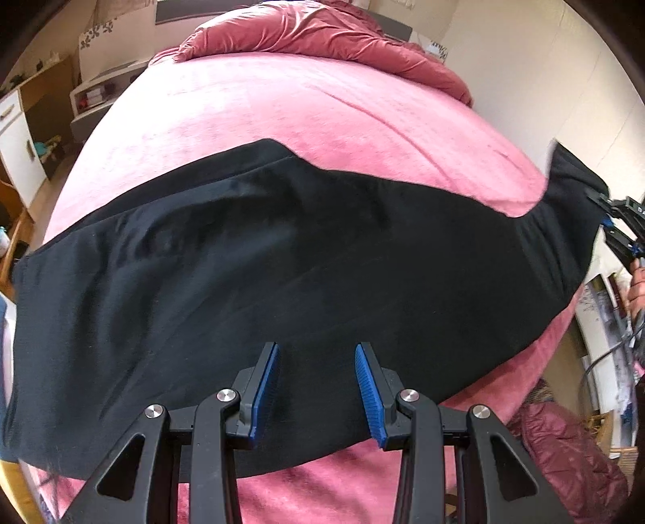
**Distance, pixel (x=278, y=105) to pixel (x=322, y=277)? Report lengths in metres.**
They're about 0.337 metres apart.

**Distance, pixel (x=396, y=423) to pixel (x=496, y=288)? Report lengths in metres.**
They're about 0.205 metres apart.

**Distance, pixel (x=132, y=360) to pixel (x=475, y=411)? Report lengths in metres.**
They're about 0.182 metres apart.

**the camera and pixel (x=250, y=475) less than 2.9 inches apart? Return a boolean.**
false

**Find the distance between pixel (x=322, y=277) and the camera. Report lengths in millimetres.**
I'd estimate 171 millimetres.

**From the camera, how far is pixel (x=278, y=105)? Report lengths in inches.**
Looks like 13.0 inches.

